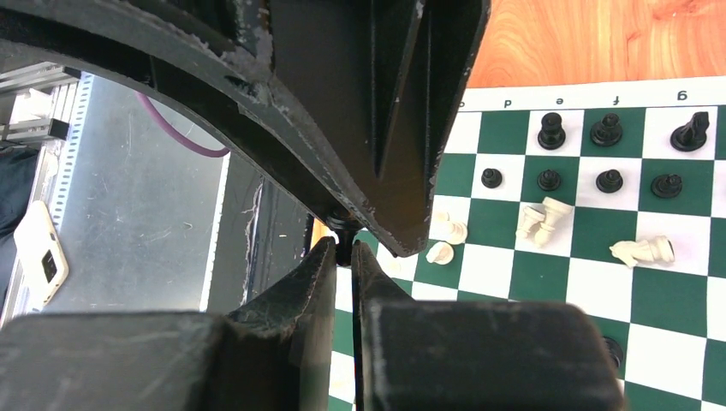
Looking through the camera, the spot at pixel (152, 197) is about 48 centimeters away.
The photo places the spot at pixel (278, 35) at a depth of 6 centimeters.
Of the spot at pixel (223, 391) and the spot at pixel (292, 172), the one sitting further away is the spot at pixel (292, 172).
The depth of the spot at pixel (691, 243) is 23 centimeters.
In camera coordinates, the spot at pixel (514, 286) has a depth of 27 centimeters.
